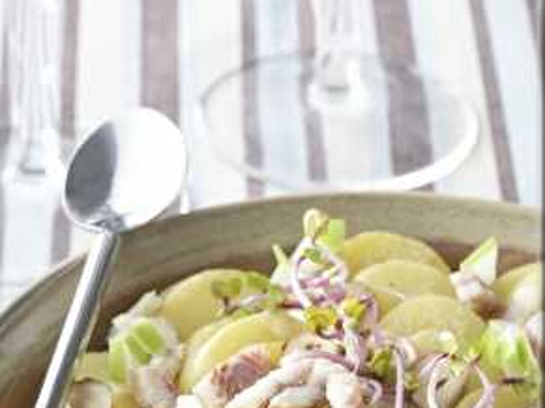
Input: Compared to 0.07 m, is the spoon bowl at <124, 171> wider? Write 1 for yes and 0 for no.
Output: 0
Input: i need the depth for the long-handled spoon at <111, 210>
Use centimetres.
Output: 68.8
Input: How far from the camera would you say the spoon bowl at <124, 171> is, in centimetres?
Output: 70.2
